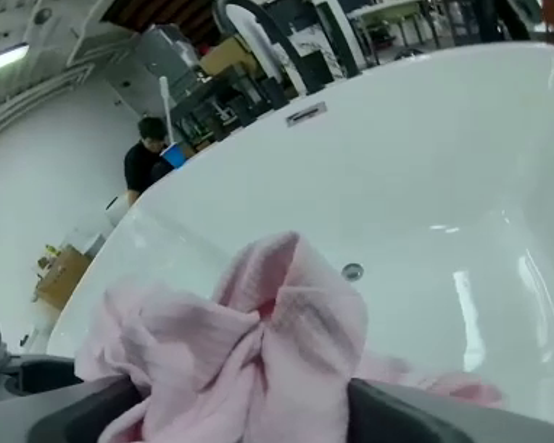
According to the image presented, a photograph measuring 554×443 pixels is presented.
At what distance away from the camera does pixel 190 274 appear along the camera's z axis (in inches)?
30.99

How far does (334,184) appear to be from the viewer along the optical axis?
0.65m

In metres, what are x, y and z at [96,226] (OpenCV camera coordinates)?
(-2.593, -0.048, 2.572)

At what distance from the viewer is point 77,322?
44.9 cm

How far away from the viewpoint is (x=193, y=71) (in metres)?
2.57

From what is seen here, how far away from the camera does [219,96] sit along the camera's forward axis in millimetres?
2599

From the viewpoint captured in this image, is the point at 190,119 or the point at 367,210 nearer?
the point at 367,210

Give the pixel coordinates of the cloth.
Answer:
(247, 377)

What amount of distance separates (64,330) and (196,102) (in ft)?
8.11

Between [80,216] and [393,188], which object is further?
[80,216]

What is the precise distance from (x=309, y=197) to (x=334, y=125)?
0.22m

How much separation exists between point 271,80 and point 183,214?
22.30 inches

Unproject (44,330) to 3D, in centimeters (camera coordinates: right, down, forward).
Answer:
(-274.5, 114.9, 148.8)

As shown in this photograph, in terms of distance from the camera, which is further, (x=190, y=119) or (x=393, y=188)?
(x=190, y=119)

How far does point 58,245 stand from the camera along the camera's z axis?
6.598 feet

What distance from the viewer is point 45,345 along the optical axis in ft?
3.77

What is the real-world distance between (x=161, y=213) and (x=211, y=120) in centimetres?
43.9

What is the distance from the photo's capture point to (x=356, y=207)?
0.67 metres
